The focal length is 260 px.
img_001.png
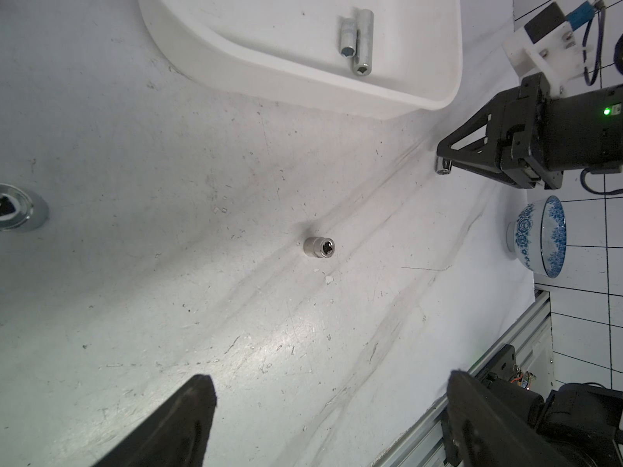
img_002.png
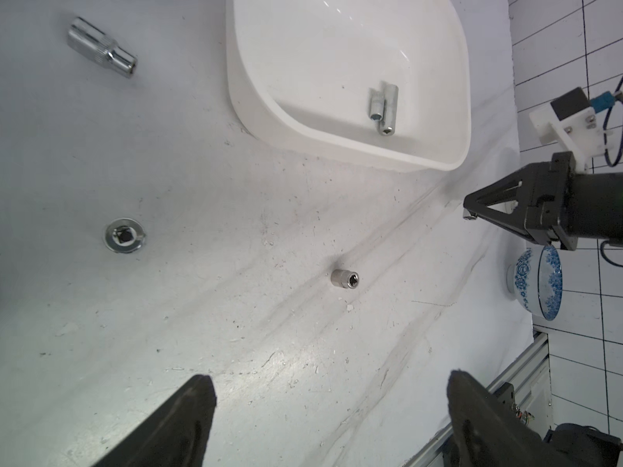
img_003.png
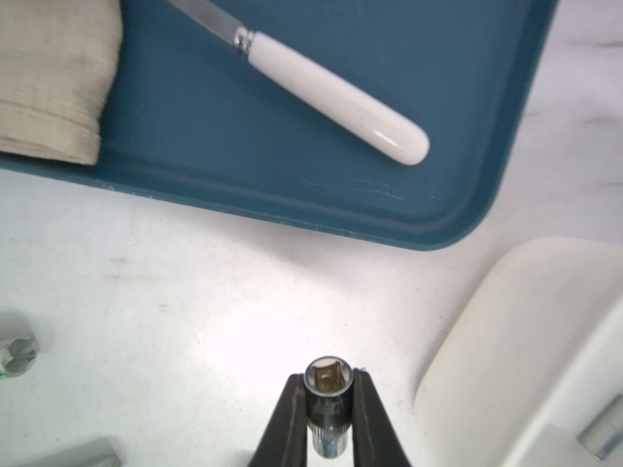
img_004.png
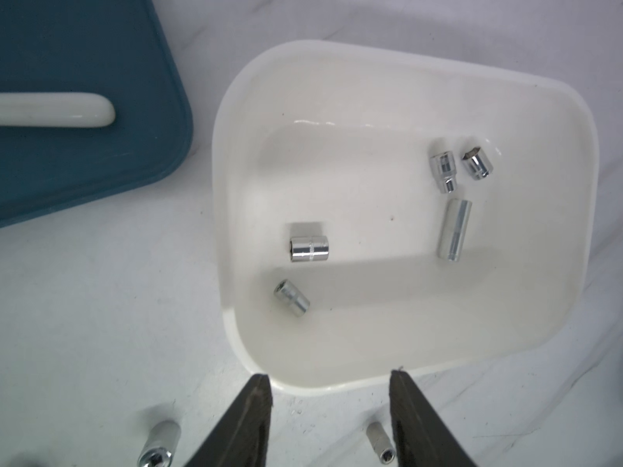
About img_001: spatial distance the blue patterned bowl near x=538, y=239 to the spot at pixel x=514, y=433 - 419 mm
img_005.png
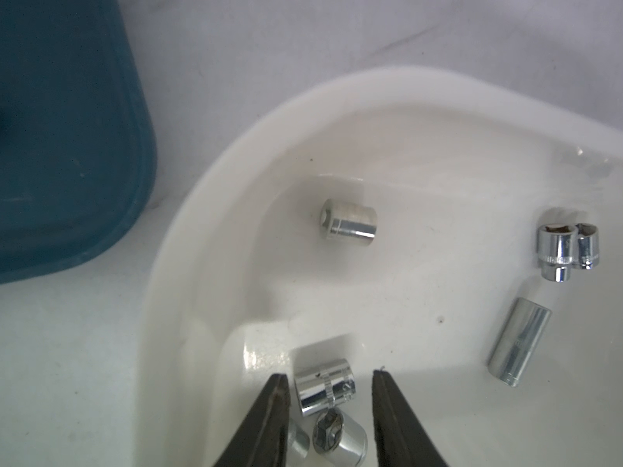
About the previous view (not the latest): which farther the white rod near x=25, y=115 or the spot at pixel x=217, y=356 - the spot at pixel x=217, y=356
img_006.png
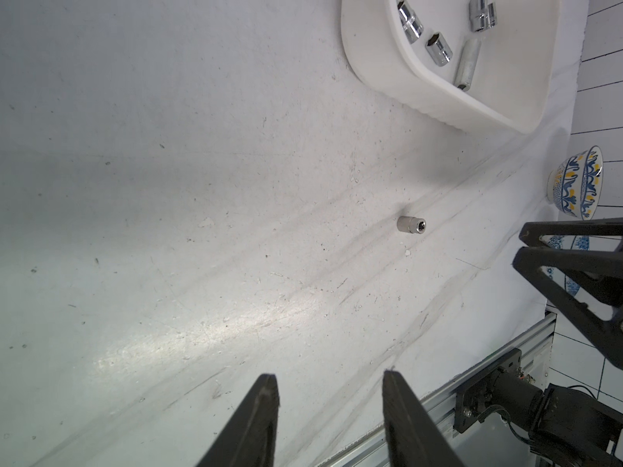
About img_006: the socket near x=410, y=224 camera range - 261 mm
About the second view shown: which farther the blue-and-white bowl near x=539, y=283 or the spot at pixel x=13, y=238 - the blue-and-white bowl near x=539, y=283
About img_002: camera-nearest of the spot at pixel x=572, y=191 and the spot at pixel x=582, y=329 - the spot at pixel x=572, y=191
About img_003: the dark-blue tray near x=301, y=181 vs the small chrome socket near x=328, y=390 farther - the dark-blue tray
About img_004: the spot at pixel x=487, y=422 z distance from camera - 267 mm
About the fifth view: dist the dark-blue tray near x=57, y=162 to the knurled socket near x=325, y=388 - 127 mm
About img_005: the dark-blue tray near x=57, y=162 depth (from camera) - 83 mm
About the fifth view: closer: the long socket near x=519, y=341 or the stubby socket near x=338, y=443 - the stubby socket
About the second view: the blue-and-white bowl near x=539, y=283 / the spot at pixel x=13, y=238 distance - 582 mm
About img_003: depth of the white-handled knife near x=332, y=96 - 101 mm
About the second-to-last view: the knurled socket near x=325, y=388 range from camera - 120 mm
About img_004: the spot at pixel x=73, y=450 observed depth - 173 mm
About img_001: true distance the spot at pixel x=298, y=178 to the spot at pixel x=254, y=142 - 43 mm
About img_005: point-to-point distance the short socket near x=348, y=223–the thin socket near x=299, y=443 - 104 mm
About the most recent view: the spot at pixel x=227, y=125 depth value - 172 mm
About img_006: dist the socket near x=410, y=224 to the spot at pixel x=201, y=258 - 194 mm
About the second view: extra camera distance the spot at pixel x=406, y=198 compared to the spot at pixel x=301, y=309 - 81 mm
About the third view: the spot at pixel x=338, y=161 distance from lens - 121 mm
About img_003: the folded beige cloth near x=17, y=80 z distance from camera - 83 mm
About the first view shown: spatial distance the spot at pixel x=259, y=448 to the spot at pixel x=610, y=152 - 312 mm
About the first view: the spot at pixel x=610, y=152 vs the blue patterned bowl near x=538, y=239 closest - the spot at pixel x=610, y=152
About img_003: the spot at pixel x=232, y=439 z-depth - 148 mm
